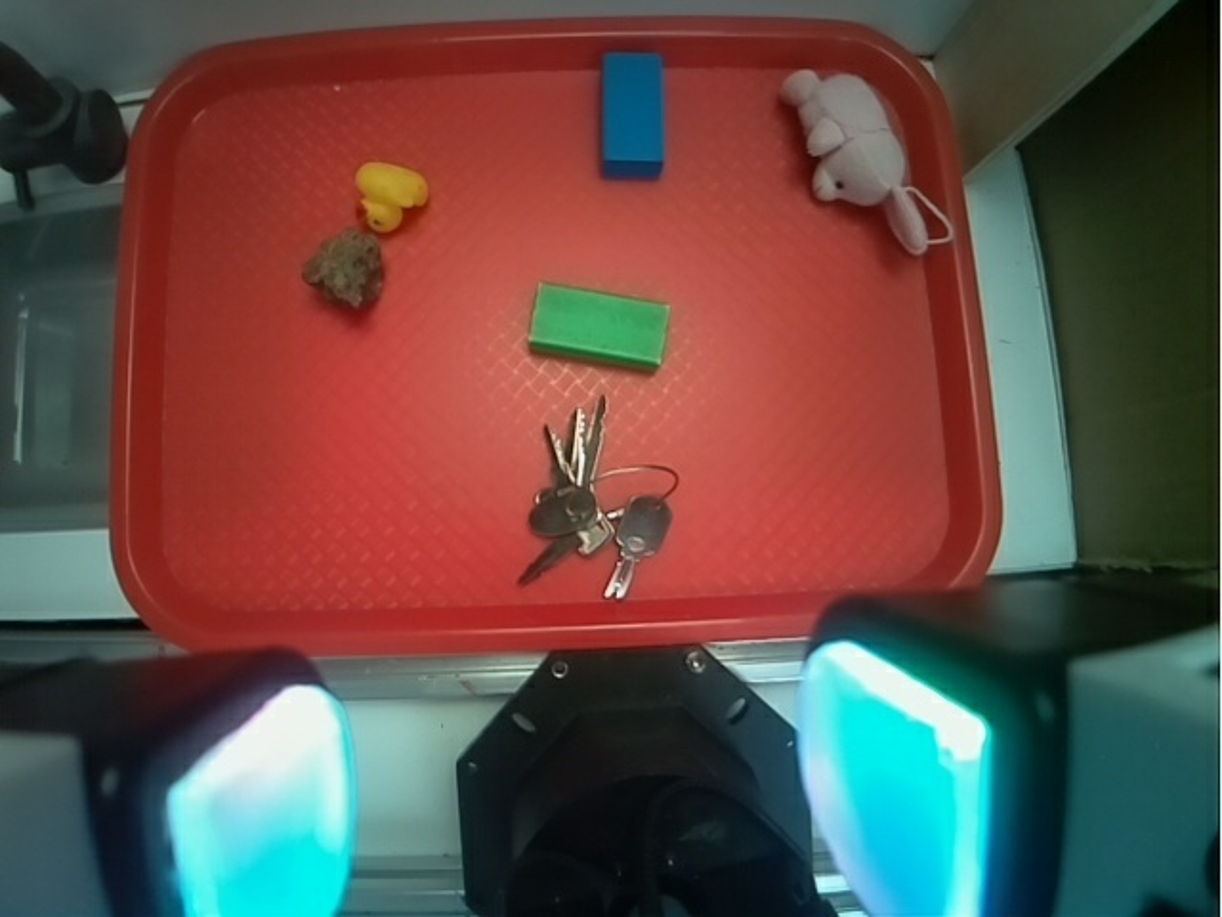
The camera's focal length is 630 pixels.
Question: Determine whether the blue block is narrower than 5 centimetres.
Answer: yes

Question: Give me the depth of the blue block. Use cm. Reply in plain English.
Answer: It's about 29.8 centimetres away.

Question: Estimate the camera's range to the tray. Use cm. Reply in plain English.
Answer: That's 28.3 centimetres.

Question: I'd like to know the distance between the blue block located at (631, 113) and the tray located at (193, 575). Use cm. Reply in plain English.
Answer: About 30.1 centimetres.

